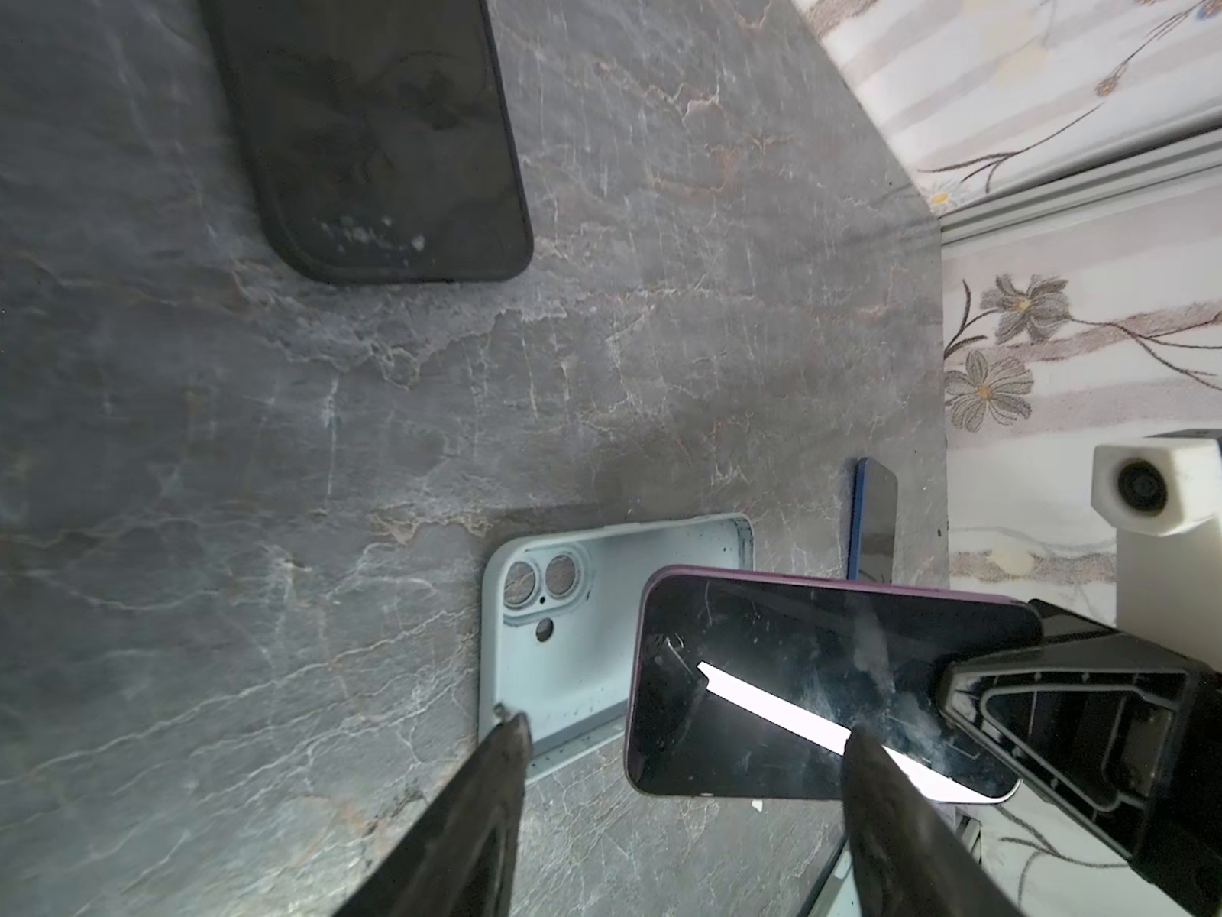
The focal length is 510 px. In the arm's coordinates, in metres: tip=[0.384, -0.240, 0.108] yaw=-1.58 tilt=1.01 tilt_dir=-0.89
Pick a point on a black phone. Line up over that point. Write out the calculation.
Black phone: at (771, 660)
Going straight down, the gripper lands at: (433, 656)
Error right in the picture: about 0.078 m
Error up in the picture: about -0.005 m
Picture right, in the arm's axes = (cos(yaw), sin(yaw)) = (cos(-1.58), sin(-1.58)) = (-0.009, -1.000)
Picture up, in the arm's axes = (-sin(yaw), cos(yaw)) = (1.000, -0.009)
Move = error right * picture right + error up * picture up = 0.078 * (-0.009, -1.000) + (-0.005) * (1.000, -0.009) = (-0.006, -0.078) m
Target = tip + move = (0.384, -0.240) + (-0.006, -0.078) = (0.378, -0.318) m
Length of the move = sqrt((-0.006)^2 + (-0.078)^2) = 0.078 m
Lined up before the move (within 0.02 m)? 0.078 >= 0.02, so no
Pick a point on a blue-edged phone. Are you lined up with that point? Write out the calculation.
Blue-edged phone: at (874, 498)
Going straight down, the gripper lands at: (433, 656)
Error right in the picture: about 0.334 m
Error up in the picture: about 0.049 m
Picture right, in the arm's axes = (cos(yaw), sin(yaw)) = (cos(-1.58), sin(-1.58)) = (-0.009, -1.000)
Picture up, in the arm's axes = (-sin(yaw), cos(yaw)) = (1.000, -0.009)
Move = error right * picture right + error up * picture up = 0.334 * (-0.009, -1.000) + 0.049 * (1.000, -0.009) = (0.046, -0.334) m
Target = tip + move = (0.384, -0.240) + (0.046, -0.334) = (0.430, -0.574) m
Length of the move = sqrt(0.046^2 + (-0.334)^2) = 0.337 m
Lined up (within 0.02 m)? 0.337 >= 0.02, so no
